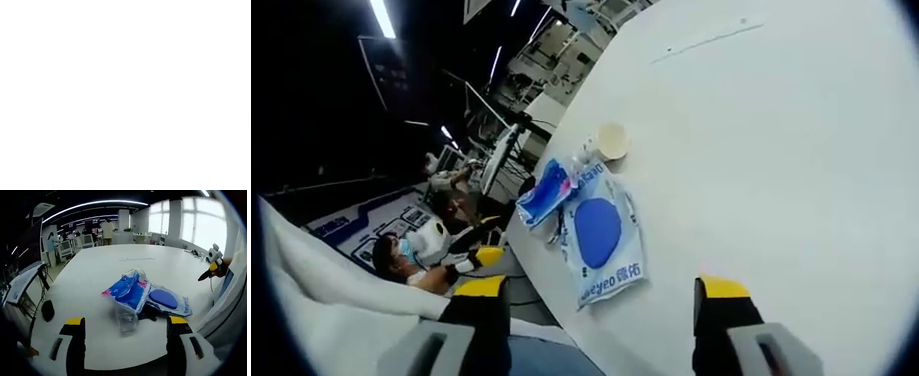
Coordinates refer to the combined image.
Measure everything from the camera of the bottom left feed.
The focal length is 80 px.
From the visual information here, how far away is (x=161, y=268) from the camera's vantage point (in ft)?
1.583

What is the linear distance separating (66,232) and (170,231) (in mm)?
4213

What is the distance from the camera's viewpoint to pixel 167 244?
4.730ft

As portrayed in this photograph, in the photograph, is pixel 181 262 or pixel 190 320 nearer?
pixel 190 320

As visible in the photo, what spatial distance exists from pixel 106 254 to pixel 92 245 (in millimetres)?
2045

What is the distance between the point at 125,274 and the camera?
29.8 cm

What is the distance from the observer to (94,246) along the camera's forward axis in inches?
91.36

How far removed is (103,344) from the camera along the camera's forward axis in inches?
6.06

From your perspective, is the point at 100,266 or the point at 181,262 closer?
the point at 100,266

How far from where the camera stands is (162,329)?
18.6 centimetres

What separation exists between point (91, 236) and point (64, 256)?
1191 millimetres

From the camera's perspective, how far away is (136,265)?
20.04 inches

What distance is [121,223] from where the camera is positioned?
4.714m

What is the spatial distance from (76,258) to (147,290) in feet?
2.421

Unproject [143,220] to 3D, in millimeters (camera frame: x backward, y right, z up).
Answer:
(-4035, 1121, 3893)

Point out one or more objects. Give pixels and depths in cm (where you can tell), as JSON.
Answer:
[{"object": "clear plastic cup", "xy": [126, 317]}, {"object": "crumpled blue bag", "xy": [129, 291], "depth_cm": 20.6}]

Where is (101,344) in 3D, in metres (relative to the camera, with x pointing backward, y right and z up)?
(-0.155, -0.062, -0.155)

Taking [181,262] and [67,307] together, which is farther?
[181,262]
